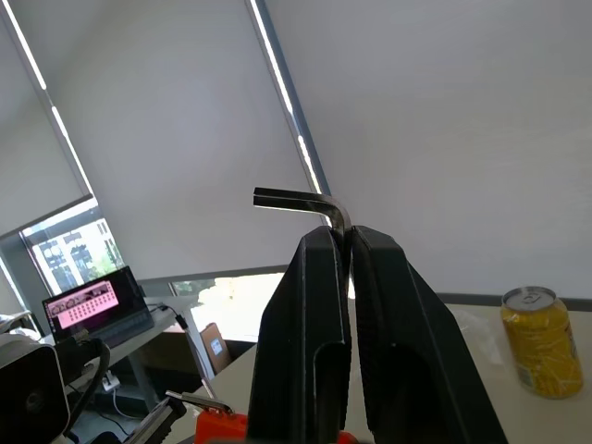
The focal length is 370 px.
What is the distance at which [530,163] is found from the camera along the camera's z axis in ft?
1.78

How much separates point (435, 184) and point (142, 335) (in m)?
0.90

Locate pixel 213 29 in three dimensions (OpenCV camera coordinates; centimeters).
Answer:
(-17.9, -43.9, 82.0)

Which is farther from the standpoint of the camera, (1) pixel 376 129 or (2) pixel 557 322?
(1) pixel 376 129

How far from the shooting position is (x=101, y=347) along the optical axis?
0.730 feet

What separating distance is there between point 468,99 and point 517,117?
0.245 ft

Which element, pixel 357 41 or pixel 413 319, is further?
pixel 357 41

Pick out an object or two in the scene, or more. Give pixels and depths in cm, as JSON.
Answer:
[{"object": "key", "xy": [302, 200], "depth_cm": 10.5}]

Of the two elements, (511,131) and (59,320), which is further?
(59,320)

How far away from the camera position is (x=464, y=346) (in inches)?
2.47

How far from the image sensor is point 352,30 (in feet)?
2.10

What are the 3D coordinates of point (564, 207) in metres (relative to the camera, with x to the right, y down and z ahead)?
(0.410, -0.023, 0.544)

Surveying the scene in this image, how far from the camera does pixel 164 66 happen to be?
936mm

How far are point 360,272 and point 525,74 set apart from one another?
56.8cm

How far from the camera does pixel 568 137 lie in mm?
501

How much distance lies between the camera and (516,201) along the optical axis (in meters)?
0.58

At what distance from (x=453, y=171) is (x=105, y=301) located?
1076 millimetres

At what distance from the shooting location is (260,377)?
0.06m
